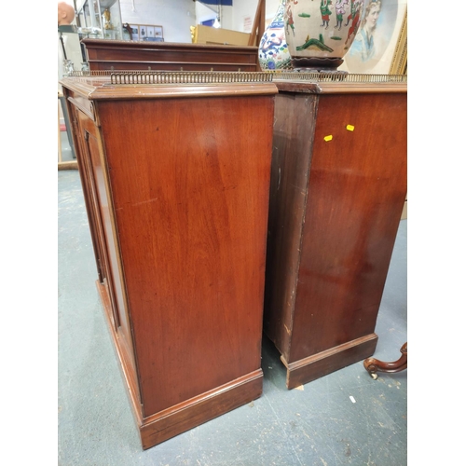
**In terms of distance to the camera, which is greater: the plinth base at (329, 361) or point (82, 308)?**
point (82, 308)

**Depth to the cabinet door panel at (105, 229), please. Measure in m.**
1.45

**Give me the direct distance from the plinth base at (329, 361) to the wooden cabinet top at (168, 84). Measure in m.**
1.16

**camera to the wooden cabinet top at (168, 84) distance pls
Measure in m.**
1.12

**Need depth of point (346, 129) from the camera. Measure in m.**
1.31

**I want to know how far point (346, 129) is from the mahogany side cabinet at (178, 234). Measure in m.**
0.57

